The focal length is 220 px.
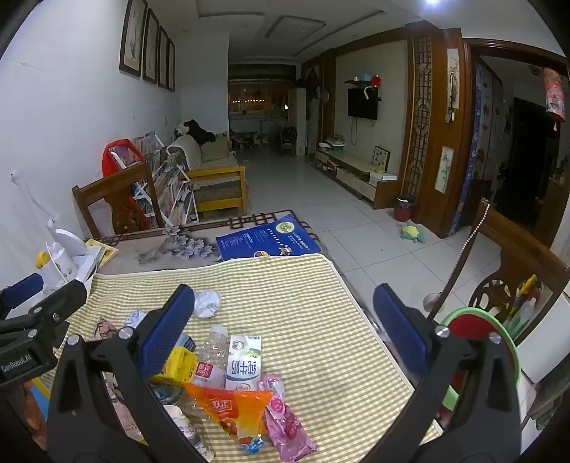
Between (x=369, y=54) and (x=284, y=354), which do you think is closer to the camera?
(x=284, y=354)

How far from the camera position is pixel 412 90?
5.962ft

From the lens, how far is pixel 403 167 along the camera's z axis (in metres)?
2.294

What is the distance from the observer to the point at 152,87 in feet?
5.002

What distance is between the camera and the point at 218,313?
403 mm

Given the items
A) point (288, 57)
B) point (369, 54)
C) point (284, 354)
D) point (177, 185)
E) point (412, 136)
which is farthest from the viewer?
point (288, 57)

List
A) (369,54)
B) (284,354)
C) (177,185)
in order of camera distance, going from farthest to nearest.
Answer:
(369,54) > (177,185) > (284,354)

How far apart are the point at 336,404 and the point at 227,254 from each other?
0.440 meters

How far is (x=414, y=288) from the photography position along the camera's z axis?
1.387 metres

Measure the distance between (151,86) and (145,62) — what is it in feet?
1.010

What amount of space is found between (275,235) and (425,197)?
2162mm

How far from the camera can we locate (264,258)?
54.1 cm

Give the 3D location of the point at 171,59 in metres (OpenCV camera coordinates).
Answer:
(-1.493, -2.195, 2.030)

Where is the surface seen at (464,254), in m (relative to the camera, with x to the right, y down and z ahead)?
(0.569, 0.098, 0.509)

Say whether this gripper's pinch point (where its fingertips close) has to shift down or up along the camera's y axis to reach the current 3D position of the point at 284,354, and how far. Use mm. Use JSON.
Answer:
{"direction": "down", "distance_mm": 189}

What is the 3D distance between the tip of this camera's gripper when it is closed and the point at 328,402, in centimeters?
27.3

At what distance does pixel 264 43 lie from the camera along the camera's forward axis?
3.002 m

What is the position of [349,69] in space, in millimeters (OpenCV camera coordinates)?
(1097, -2550, 2866)

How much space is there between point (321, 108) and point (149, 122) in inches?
136.31

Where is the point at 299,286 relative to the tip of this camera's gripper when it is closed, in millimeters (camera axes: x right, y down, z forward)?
(33, 104, 342)

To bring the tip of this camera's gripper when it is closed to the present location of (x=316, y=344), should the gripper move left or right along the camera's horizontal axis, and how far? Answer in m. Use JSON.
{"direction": "right", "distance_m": 0.057}

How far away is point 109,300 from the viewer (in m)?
0.383

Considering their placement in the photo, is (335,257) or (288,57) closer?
(335,257)

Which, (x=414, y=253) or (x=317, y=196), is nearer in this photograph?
(x=414, y=253)

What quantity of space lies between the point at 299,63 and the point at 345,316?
575.5cm

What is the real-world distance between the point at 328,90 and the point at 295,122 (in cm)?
128.7

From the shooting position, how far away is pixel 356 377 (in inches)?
11.02
